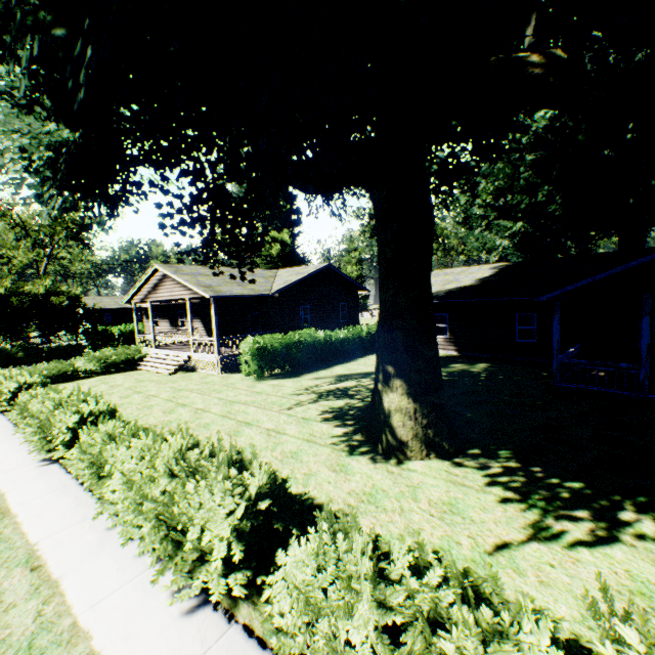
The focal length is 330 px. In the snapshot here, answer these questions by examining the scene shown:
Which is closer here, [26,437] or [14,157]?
[14,157]

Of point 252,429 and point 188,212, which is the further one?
point 252,429

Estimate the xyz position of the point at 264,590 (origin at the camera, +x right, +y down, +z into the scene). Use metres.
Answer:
(-0.82, 3.40, 4.25)

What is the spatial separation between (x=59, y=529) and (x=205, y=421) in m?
5.48

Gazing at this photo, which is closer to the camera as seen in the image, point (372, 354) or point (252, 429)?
point (252, 429)

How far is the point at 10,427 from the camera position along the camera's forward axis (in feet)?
37.6

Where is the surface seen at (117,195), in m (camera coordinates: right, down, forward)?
(-4.55, -2.84, 7.08)

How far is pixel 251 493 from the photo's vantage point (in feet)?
15.6

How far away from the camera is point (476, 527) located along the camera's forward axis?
554cm

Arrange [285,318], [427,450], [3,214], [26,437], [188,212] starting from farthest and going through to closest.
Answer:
[3,214] → [285,318] → [26,437] → [188,212] → [427,450]

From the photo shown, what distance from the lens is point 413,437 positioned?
7891mm

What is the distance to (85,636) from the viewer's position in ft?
12.9

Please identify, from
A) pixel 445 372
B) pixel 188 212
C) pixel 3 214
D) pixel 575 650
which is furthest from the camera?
pixel 3 214

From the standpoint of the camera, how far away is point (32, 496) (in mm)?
7008

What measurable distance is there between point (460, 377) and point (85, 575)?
47.6 feet

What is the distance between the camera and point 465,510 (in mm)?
6000

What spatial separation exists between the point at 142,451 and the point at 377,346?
18.5 feet

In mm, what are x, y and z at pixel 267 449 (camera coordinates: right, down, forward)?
(-1622, 3314, 8875)

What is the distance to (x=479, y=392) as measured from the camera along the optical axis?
12.9 m

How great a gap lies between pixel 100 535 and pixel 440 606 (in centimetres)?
565

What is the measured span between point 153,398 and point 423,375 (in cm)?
1218

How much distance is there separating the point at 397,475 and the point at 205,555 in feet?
13.7

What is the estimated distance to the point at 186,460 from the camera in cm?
556
